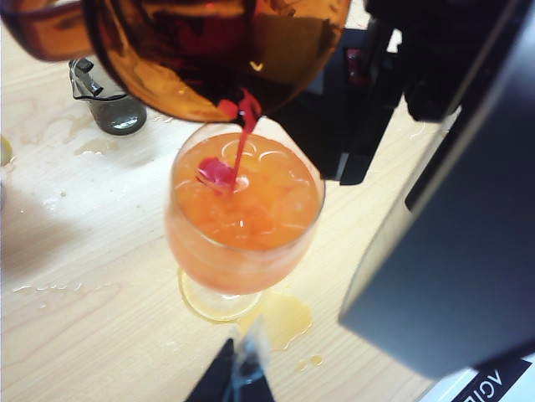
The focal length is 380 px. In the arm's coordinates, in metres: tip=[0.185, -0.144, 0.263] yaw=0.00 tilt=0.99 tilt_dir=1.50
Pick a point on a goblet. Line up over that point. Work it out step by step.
Goblet: at (242, 218)
Where the gripper would land: (228, 385)
Offset right in the picture ≈ 0.000 m
Offset up in the picture ≈ 0.058 m
Picture right, in the arm's axes = (cos(yaw), sin(yaw)) = (cos(0.00), sin(0.00)) = (1.000, 0.000)
Picture up, in the arm's axes = (-sin(yaw), cos(yaw)) = (0.000, 1.000)
Move = offset right × picture right + offset up × picture up = 0.000 × (1.000, 0.000) + 0.058 × (0.000, 1.000) = (0.000, 0.058) m
Goal = tip + move = (0.185, -0.144) + (0.000, 0.058) = (0.185, -0.086) m
Length of the move = √(0.000² + 0.058²) = 0.058 m
Lined up to begin with (within 0.02 m)? 0.058 ≥ 0.02, so no
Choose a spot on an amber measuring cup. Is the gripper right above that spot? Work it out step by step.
Amber measuring cup: at (209, 50)
Where the gripper would land: (228, 385)
Offset right in the picture ≈ -0.013 m
Offset up in the picture ≈ 0.074 m
Picture right, in the arm's axes = (cos(yaw), sin(yaw)) = (cos(0.00), sin(0.00)) = (1.000, 0.000)
Picture up, in the arm's axes = (-sin(yaw), cos(yaw)) = (0.000, 1.000)
Move = offset right × picture right + offset up × picture up = -0.013 × (1.000, 0.000) + 0.074 × (0.000, 1.000) = (-0.013, 0.074) m
Goal = tip + move = (0.185, -0.144) + (-0.013, 0.074) = (0.172, -0.070) m
Length of the move = √((-0.013)² + 0.074²) = 0.075 m
Lined up (within 0.02 m)? 0.075 ≥ 0.02, so no
